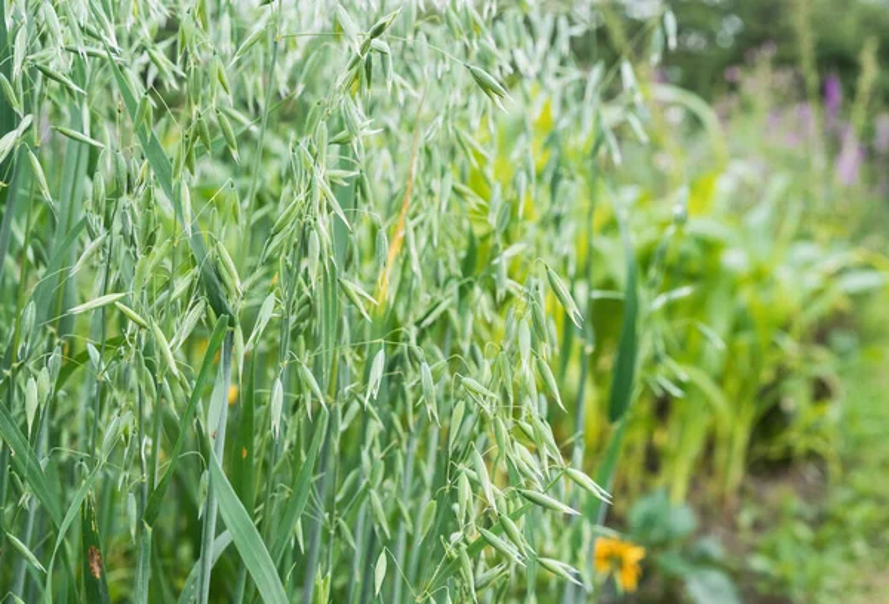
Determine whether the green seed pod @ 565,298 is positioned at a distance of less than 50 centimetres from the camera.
No.

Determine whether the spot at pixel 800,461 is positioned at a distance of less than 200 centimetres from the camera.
Yes.

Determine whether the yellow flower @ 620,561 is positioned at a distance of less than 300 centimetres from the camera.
Yes.

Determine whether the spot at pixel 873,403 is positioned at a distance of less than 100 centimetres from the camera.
No.

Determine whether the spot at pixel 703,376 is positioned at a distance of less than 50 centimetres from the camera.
No.

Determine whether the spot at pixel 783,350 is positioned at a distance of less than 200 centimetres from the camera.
Yes.

